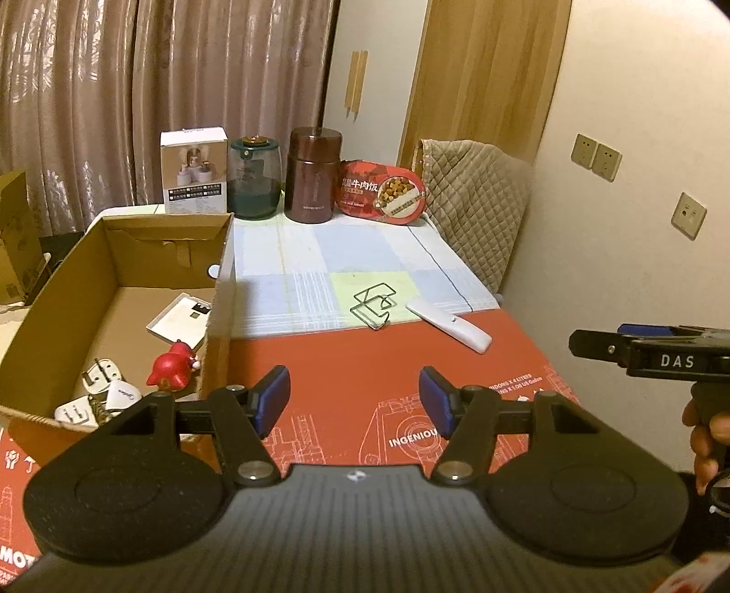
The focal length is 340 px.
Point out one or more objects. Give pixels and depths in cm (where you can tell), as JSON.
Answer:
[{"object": "white flat box", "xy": [180, 319], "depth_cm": 43.1}, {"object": "red food bowl", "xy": [383, 192], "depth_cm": 74.2}, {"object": "white remote", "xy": [450, 324], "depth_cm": 50.1}, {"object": "open cardboard box", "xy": [219, 292]}, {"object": "green glass jar", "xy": [253, 178]}, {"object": "bent wire rack", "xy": [374, 304]}]

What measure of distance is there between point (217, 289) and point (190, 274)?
202 millimetres

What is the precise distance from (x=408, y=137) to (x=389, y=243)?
12.21 inches

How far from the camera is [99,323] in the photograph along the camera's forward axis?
0.387 metres

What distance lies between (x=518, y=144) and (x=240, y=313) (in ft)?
3.072

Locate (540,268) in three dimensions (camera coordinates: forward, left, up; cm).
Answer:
(100.8, -61.1, 6.9)

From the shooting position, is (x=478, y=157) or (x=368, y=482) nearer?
(x=368, y=482)

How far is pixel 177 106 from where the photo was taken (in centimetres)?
118.0

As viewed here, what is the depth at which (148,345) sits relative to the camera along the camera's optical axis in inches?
15.19

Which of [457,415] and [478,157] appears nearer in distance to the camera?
[457,415]

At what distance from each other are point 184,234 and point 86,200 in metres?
1.432

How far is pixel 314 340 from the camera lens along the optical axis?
457 millimetres

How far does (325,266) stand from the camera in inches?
23.55

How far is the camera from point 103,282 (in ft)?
1.327

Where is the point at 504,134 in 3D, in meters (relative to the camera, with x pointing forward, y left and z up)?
(0.870, -0.441, 0.462)

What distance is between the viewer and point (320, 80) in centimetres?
132.0

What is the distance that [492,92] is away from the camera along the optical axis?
0.774m

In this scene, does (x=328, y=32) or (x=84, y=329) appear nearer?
(x=84, y=329)
